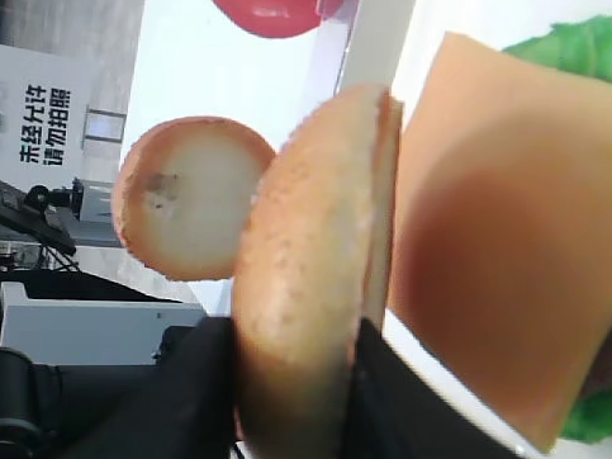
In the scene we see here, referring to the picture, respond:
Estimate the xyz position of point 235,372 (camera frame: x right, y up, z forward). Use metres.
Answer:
(-0.013, -0.026, 0.113)

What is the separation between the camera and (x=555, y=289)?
14.9 cm

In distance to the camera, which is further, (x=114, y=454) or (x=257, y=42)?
(x=257, y=42)

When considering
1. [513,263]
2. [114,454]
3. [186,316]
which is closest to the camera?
[114,454]

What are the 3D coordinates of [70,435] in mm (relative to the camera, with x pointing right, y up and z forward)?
(-157, -137, 411)

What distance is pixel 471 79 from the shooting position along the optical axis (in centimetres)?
17.8

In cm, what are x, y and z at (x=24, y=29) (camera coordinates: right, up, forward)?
(-308.1, 218.5, 673.5)

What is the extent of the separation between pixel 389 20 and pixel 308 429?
220 millimetres

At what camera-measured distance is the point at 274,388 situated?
10.5 centimetres

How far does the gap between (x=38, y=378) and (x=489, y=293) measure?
14.59 inches

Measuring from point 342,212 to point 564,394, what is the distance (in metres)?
0.08

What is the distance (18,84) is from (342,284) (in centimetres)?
277.2

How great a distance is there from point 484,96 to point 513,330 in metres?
0.06

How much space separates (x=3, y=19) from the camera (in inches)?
258.40

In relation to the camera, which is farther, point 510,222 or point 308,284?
point 510,222

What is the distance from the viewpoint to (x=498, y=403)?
162 millimetres

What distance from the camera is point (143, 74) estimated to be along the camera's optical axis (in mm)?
655

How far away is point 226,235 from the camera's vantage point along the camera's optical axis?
337 millimetres

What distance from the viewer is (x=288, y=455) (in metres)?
0.11

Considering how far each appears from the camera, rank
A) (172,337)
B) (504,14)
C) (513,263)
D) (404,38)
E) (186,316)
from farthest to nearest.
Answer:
(186,316)
(172,337)
(404,38)
(504,14)
(513,263)

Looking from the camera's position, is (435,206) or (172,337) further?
(172,337)

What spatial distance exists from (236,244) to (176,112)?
10.21 inches

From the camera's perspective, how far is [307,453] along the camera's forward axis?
109 millimetres
